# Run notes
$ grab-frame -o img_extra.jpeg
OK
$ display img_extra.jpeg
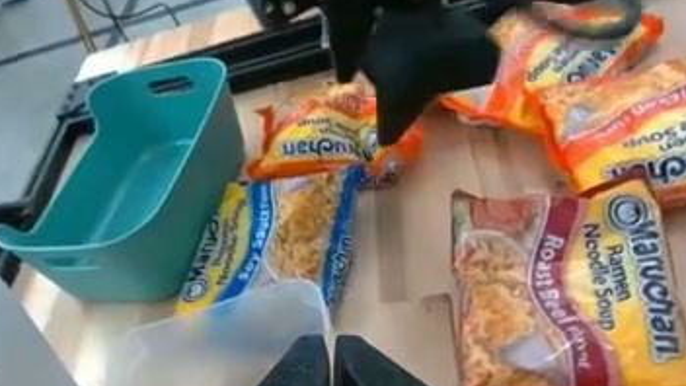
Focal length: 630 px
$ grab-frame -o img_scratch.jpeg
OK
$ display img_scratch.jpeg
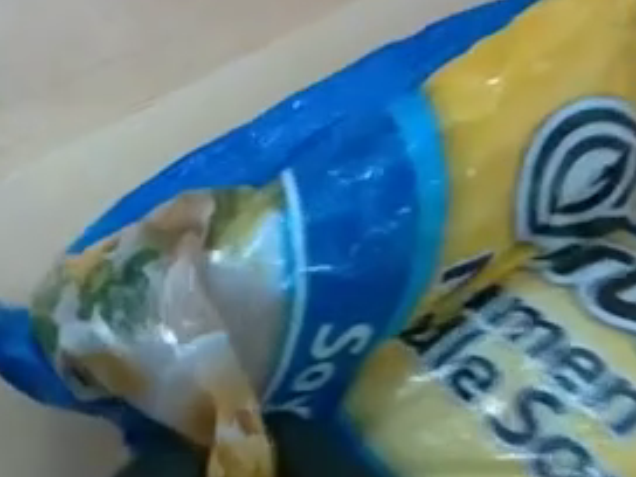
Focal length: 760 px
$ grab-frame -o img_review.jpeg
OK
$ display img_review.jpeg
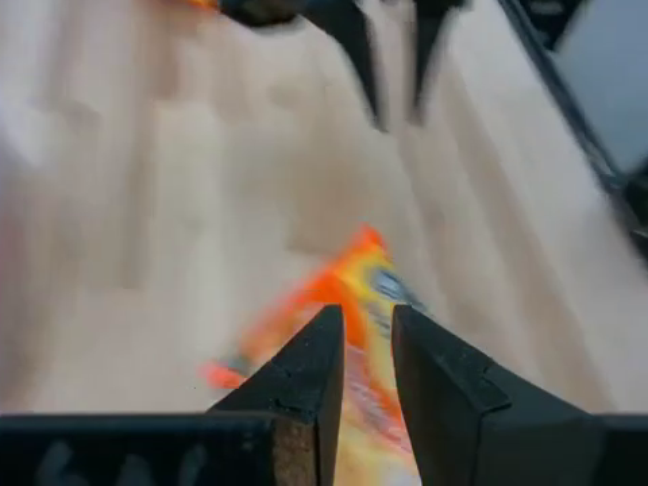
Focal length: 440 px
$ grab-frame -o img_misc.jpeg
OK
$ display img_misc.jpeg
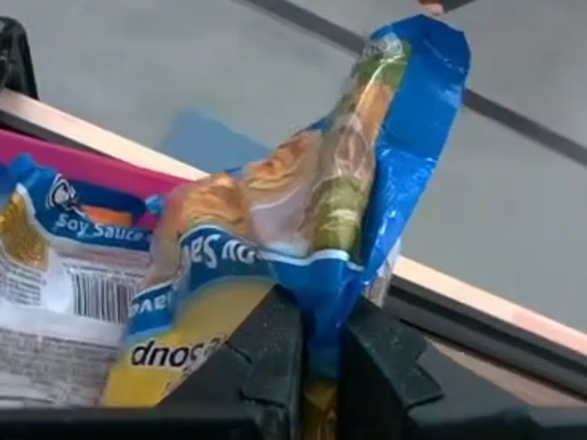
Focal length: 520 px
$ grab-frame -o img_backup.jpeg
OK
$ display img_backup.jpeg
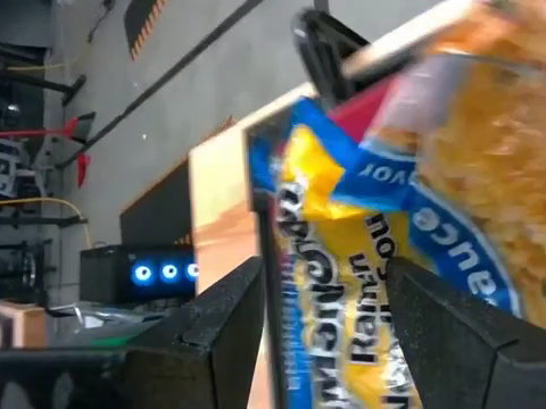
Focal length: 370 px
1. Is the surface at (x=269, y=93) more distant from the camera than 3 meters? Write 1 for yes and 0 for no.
0
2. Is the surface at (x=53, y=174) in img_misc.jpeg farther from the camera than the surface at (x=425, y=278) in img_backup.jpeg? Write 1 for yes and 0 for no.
1
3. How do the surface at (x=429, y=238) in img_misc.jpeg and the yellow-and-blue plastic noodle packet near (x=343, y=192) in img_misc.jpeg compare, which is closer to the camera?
The yellow-and-blue plastic noodle packet near (x=343, y=192) in img_misc.jpeg.
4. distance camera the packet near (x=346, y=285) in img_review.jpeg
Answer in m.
0.254 meters.
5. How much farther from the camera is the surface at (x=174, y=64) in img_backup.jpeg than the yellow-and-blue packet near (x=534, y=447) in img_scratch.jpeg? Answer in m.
2.068 meters.
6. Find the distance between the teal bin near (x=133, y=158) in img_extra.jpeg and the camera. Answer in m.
0.570 meters.
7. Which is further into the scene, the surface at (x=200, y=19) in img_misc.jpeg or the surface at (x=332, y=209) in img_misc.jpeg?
The surface at (x=200, y=19) in img_misc.jpeg.
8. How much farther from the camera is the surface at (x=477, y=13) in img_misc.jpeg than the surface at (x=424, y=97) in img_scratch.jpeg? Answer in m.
1.718 meters.
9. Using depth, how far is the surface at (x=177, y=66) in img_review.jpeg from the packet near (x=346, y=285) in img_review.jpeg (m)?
0.236 meters.
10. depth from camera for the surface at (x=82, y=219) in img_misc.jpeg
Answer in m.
0.185 meters.
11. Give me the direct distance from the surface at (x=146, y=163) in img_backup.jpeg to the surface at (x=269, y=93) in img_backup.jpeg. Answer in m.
1.151 meters.
